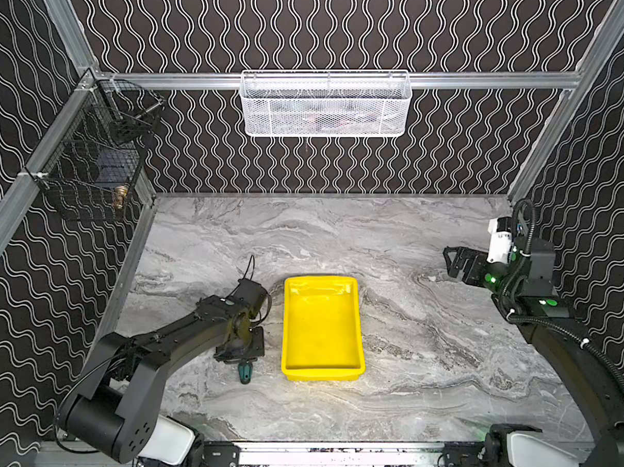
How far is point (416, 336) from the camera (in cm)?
93.5
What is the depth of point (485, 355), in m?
0.907
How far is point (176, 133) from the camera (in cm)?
109.6
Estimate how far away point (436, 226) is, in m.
1.157
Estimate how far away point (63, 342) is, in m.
0.854
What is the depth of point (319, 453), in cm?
78.6
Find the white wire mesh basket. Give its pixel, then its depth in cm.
(296, 104), 61.4 cm
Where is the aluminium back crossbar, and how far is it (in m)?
(105, 82), 0.931 m
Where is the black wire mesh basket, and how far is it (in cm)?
(98, 161), 92.5 cm
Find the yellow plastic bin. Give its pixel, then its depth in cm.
(323, 334), 92.7 cm
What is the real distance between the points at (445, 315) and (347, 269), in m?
0.276
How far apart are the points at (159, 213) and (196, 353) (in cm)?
73.3
